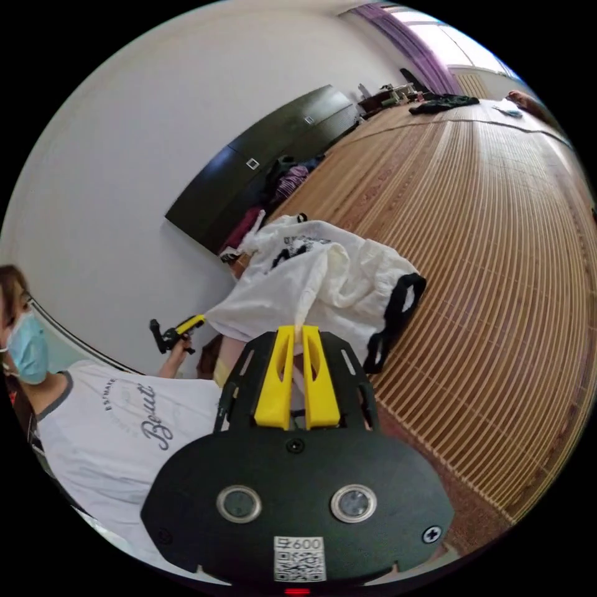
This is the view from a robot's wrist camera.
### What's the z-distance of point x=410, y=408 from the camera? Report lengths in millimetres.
246

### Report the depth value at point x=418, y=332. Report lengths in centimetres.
30.1

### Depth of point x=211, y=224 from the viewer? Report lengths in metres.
1.868

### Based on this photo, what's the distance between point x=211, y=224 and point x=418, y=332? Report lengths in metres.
2.294

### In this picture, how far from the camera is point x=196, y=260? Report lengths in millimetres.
2069

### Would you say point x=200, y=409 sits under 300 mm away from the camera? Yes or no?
No.

